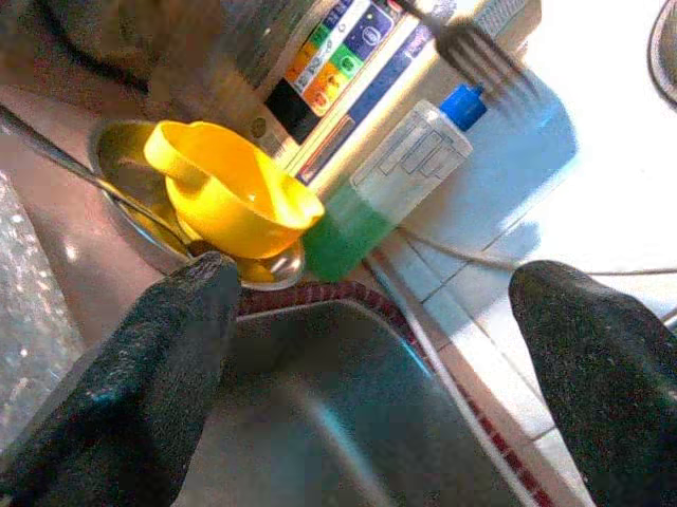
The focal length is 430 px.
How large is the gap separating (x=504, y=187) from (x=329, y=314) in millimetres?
243

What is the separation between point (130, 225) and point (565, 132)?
430 mm

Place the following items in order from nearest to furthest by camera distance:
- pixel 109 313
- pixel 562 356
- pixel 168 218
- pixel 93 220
pixel 562 356 < pixel 109 313 < pixel 93 220 < pixel 168 218

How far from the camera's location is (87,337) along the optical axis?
19.0 cm

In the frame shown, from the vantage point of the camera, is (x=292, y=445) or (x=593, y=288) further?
(x=292, y=445)

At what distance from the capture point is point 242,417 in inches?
16.21

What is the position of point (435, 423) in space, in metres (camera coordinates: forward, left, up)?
(0.421, -0.097, -0.171)

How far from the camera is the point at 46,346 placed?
6.27 inches

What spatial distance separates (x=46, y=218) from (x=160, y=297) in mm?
189

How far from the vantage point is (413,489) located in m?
0.428

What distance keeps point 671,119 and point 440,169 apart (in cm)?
25.4

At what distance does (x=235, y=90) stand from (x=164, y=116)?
0.069m

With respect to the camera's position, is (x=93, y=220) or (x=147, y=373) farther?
(x=93, y=220)

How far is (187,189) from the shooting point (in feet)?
0.841

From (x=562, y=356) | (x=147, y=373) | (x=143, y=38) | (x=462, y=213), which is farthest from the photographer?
(x=462, y=213)

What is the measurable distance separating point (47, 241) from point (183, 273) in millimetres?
168

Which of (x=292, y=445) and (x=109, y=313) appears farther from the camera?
(x=292, y=445)

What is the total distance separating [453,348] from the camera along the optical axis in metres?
0.492

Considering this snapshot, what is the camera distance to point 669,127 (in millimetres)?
409

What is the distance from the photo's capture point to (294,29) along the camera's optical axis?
36.5 centimetres

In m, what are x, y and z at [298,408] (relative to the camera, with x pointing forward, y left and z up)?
(0.457, 0.040, -0.170)

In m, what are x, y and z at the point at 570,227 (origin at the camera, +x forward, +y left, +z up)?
(0.446, -0.244, 0.022)

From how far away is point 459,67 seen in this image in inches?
13.99
